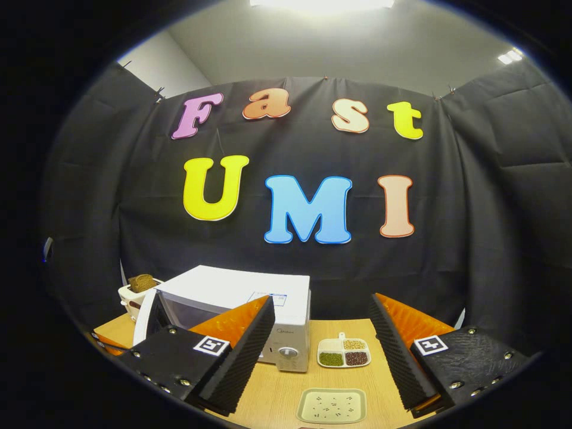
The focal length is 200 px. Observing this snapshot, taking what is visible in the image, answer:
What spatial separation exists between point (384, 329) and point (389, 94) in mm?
1188

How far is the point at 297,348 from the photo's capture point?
317 millimetres

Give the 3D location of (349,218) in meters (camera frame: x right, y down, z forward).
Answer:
(0.252, 0.020, 0.730)

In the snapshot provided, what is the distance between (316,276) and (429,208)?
61.5cm

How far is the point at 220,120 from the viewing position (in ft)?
2.60

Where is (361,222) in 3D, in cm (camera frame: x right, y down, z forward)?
(30.1, 3.7, 72.3)

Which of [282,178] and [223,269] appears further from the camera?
[282,178]

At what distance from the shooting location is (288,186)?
76.3cm

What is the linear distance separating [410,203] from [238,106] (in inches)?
38.27

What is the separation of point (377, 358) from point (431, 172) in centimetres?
90.5

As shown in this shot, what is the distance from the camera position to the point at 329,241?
0.73 metres

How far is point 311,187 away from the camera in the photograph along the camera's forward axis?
2.471ft

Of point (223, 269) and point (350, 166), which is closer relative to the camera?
point (223, 269)

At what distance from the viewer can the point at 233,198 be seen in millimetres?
761

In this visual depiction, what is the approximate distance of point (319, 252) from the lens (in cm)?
73.5

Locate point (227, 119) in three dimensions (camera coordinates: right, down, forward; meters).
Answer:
(-0.304, -0.512, 0.790)

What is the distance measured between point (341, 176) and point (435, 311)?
0.90 meters

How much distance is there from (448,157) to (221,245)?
115.4cm

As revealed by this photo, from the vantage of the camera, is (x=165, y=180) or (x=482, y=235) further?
(x=165, y=180)

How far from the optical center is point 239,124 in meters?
0.78

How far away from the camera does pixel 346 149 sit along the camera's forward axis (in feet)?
2.46
